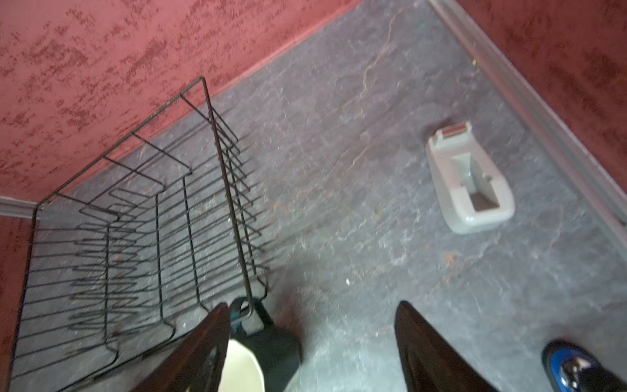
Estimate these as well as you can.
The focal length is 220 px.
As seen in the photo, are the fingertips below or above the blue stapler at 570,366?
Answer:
above
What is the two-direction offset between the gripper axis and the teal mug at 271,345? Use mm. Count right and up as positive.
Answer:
[-44, -164]
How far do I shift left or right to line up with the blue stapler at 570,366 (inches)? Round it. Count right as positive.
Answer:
9
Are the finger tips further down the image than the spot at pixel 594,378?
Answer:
no
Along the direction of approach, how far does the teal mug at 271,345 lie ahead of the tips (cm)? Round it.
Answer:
8
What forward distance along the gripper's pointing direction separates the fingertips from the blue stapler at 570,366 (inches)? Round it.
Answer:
2
